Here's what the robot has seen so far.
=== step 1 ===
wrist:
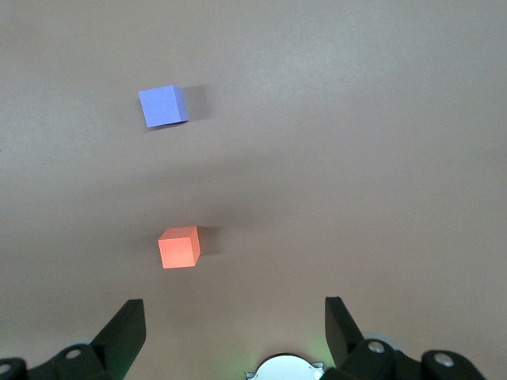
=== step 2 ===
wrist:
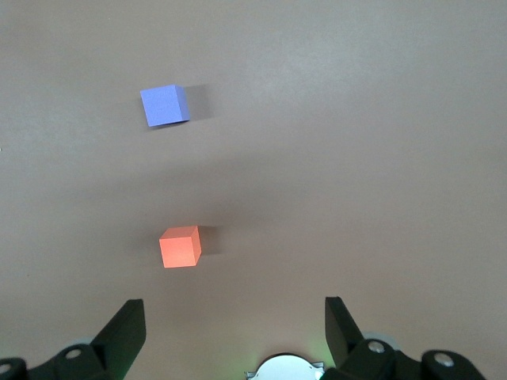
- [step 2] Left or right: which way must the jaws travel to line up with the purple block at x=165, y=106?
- left
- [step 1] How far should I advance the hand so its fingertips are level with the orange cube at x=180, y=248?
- around 0.408 m
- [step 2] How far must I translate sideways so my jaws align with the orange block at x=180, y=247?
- 0.127 m left
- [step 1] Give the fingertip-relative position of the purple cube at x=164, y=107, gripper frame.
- 0.137 m left, 0.159 m up, 0.368 m forward
